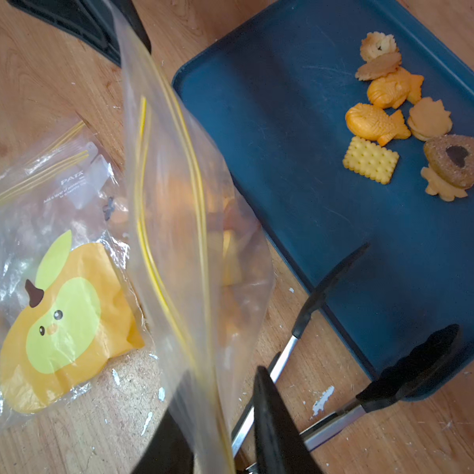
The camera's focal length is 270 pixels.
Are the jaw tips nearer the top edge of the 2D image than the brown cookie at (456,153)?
No.

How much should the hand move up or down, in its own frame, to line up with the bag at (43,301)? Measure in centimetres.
Down 6.5 centimetres.

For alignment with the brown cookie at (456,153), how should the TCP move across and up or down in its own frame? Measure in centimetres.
Right 21.1 centimetres / up 3.8 centimetres.

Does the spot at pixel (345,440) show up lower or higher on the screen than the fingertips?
Lower.

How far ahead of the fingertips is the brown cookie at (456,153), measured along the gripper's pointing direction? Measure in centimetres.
18.7 centimetres.

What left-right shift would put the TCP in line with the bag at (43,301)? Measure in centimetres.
Left 15.9 centimetres.

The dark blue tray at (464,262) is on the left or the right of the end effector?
Right.

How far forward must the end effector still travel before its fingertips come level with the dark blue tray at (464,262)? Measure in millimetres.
149 millimetres.

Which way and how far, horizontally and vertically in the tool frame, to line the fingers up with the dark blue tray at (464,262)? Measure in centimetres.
Right 22.1 centimetres / down 4.7 centimetres.

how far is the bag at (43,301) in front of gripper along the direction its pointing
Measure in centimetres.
11.5 centimetres.

